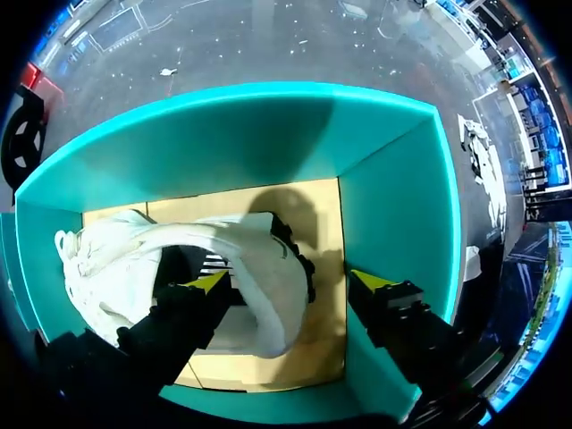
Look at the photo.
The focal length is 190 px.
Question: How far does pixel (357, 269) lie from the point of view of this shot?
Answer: around 0.163 meters

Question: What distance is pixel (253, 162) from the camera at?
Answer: around 0.113 meters

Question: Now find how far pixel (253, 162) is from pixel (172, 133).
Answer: around 0.057 meters

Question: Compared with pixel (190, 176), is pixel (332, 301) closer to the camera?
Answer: no

